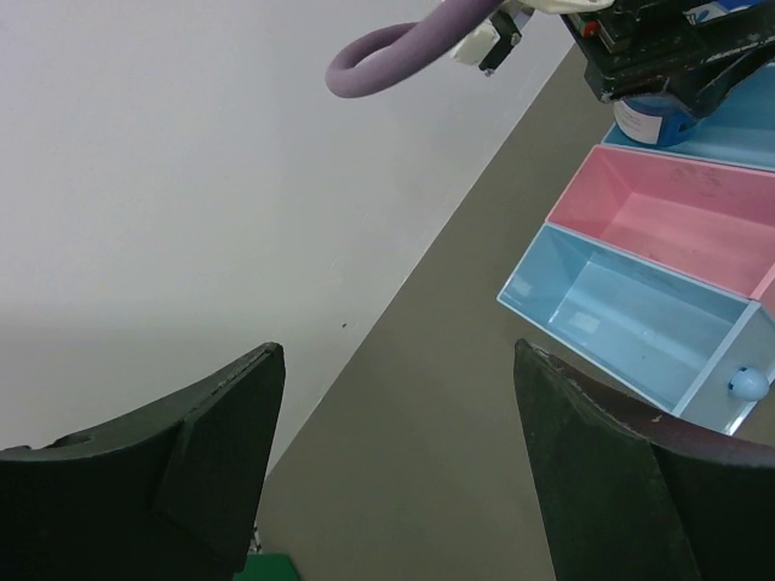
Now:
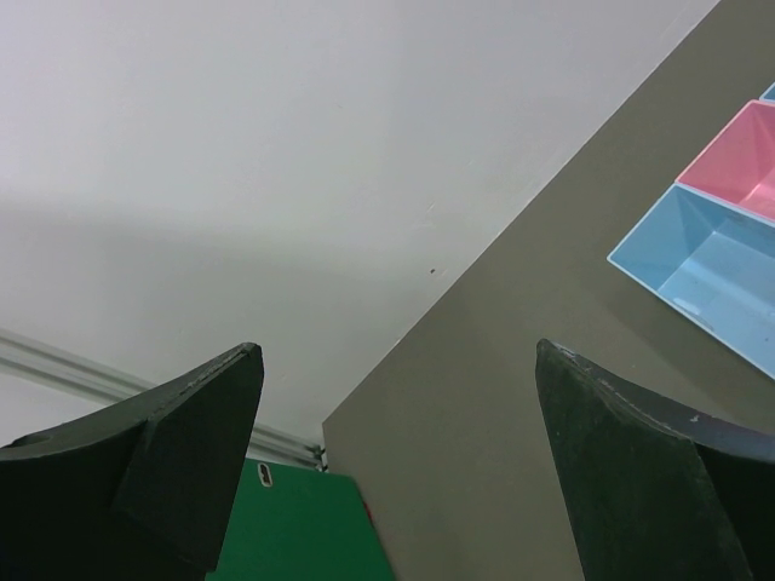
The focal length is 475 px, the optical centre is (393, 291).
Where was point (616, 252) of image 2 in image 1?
[504, 291]
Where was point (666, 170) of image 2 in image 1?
[542, 207]
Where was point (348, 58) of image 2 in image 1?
[227, 131]
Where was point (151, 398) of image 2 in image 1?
on the gripper
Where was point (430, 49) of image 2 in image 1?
[309, 115]
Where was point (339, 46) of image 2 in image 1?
[217, 120]
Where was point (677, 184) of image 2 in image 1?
[547, 224]
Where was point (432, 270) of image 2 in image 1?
[344, 324]
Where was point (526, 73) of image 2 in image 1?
[405, 129]
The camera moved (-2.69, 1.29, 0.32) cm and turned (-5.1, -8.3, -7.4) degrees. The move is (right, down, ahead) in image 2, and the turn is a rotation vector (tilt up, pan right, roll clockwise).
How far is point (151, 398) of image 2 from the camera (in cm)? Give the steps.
Same point in image 1: it moves with the camera, so can't triangulate
Depth ≈ 9.7 cm
